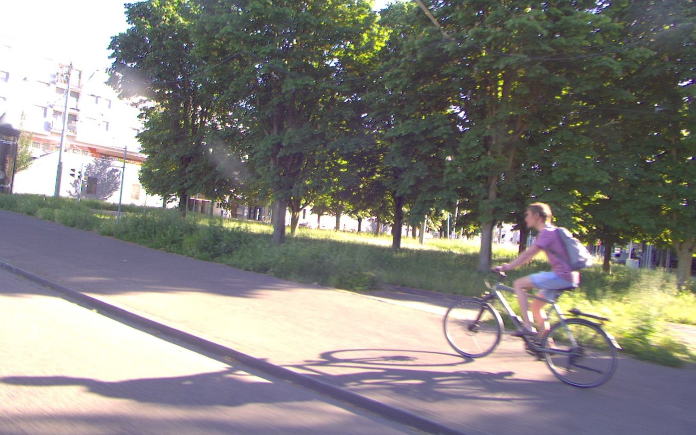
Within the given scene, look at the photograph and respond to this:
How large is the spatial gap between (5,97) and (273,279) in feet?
183

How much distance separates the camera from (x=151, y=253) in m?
11.2

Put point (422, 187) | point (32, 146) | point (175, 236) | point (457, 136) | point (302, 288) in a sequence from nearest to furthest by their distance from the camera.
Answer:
point (302, 288) < point (175, 236) < point (422, 187) < point (457, 136) < point (32, 146)

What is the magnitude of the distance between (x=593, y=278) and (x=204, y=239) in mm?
9728

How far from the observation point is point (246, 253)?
11.0m

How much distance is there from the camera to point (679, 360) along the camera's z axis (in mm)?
6312

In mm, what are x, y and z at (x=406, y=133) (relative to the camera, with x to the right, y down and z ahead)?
(1954, -2730, 14890)

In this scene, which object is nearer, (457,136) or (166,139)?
(457,136)

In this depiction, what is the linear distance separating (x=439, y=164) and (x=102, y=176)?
163 feet

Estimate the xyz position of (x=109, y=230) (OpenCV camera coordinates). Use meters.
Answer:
(-7.89, 0.43, 14.08)

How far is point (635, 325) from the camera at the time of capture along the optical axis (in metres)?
6.95

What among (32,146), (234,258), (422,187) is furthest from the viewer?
(32,146)

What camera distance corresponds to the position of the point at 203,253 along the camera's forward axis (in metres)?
11.2

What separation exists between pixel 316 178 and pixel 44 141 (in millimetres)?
48177

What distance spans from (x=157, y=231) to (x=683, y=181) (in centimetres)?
1959

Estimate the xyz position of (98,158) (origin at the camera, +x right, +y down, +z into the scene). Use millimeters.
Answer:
(-35091, -7979, 59857)

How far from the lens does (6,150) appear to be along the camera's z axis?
81.7ft

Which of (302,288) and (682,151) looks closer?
(302,288)

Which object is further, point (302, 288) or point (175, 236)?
point (175, 236)

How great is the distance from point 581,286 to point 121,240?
12775 mm

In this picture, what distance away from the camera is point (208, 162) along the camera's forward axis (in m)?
22.0

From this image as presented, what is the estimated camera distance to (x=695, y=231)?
657 inches

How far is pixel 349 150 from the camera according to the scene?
16.8 metres
